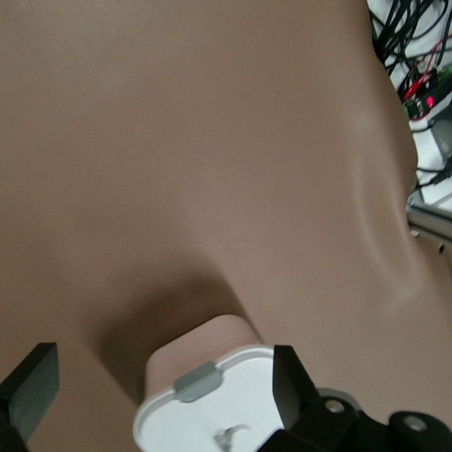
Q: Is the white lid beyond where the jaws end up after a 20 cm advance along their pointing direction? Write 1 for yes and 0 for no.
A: 1
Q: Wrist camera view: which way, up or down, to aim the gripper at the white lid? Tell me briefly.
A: The answer is down.
